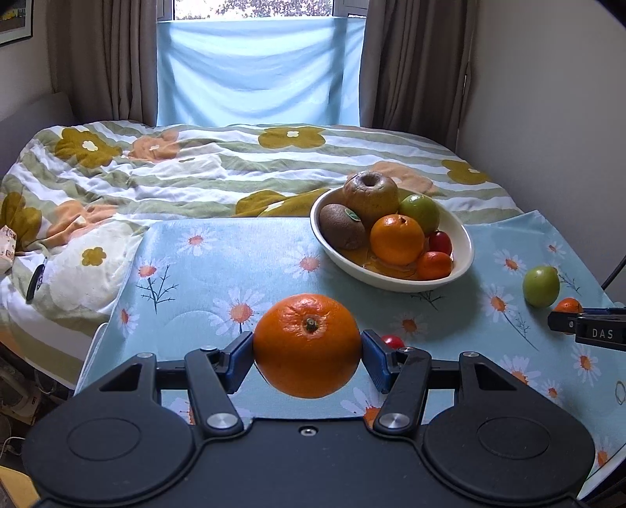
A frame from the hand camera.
Which is safer from a crop that removes the top part of the photo, the wrinkled brown apple at (x=370, y=193) or the green apple at (x=542, y=284)?
The green apple.
Which way should the camera pan to bring the green apple at (x=542, y=284) to the middle of the frame: right or left?
Right.
Which side of the kiwi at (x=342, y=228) is the inner side, facing the green apple at (x=542, y=284), in the image, left or right?
Right.
